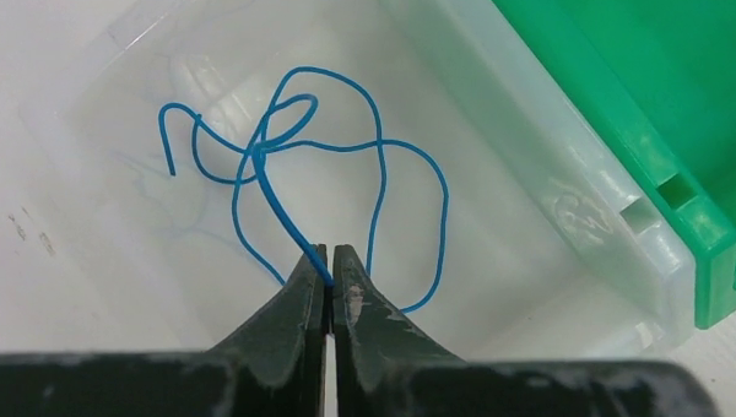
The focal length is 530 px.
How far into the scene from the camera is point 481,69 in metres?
0.137

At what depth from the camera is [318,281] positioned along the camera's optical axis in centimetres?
11.3

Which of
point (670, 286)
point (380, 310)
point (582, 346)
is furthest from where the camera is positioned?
point (582, 346)

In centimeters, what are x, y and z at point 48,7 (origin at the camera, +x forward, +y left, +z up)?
(22.0, 14.0, 8.8)

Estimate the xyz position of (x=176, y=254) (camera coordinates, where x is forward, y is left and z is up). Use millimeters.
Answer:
(222, 82, -20)

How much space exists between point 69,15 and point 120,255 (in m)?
0.107

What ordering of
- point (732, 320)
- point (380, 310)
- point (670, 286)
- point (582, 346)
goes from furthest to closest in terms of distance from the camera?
point (732, 320) → point (582, 346) → point (670, 286) → point (380, 310)

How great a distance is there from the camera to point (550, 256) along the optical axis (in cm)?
20.8

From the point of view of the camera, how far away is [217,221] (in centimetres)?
21.8

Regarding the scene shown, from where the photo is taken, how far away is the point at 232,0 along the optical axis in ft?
0.494

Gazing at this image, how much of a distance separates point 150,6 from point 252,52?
0.064 metres

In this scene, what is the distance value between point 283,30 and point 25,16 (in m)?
0.123

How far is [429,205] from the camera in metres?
0.210

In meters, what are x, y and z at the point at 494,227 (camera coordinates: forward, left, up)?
(0.209, -0.049, -0.007)

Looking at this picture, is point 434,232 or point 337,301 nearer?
point 337,301

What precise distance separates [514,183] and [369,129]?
0.059 meters

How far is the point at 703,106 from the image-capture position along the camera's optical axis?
7.87 inches

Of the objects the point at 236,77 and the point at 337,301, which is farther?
the point at 236,77

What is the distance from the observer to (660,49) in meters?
0.200

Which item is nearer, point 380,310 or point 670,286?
point 380,310

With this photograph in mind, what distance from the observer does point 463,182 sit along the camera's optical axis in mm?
208

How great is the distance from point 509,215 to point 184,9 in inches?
5.39
